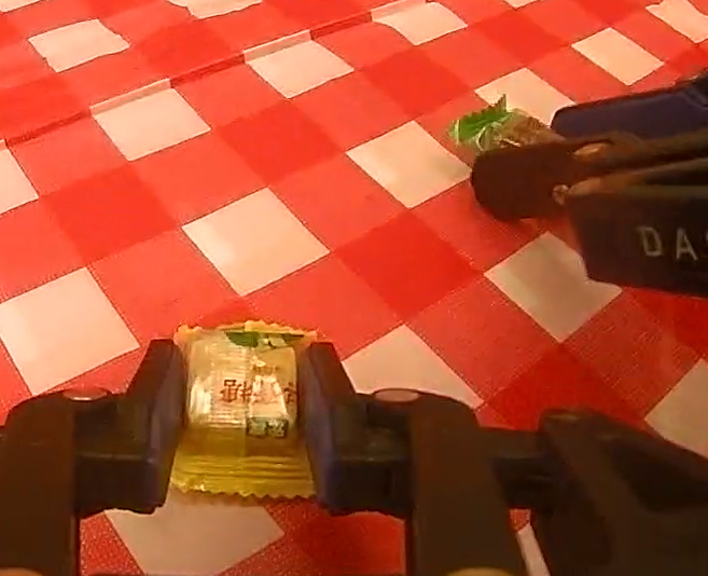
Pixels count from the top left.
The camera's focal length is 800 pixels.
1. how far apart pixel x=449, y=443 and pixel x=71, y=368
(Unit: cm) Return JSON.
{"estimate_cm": 10.8}
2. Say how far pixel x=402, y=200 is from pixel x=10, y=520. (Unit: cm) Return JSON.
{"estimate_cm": 16.4}
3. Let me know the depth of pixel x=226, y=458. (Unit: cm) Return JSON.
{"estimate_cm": 13.9}
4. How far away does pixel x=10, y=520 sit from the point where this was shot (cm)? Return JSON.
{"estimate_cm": 7.1}
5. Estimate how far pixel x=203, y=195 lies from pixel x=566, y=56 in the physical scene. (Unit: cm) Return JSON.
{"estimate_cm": 14.8}
